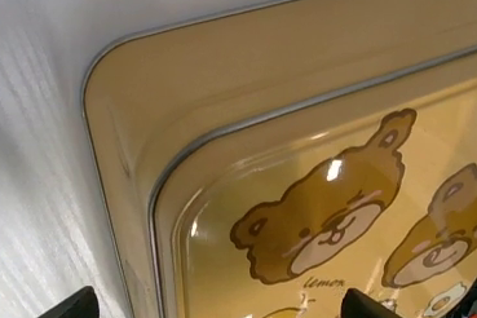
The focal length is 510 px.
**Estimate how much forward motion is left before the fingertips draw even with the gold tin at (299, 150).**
1.4 centimeters

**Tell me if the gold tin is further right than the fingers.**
yep

